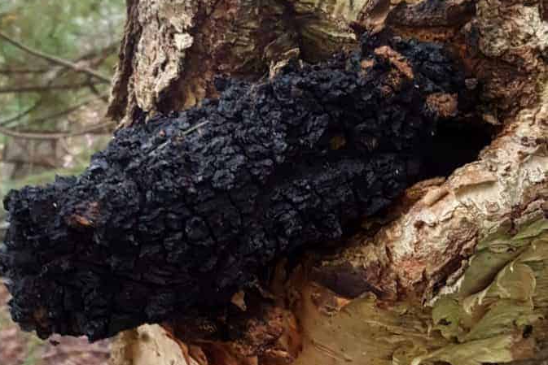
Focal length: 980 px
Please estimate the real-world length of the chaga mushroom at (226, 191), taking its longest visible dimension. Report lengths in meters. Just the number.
0.290
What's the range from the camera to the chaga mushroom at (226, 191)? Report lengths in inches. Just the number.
21.9
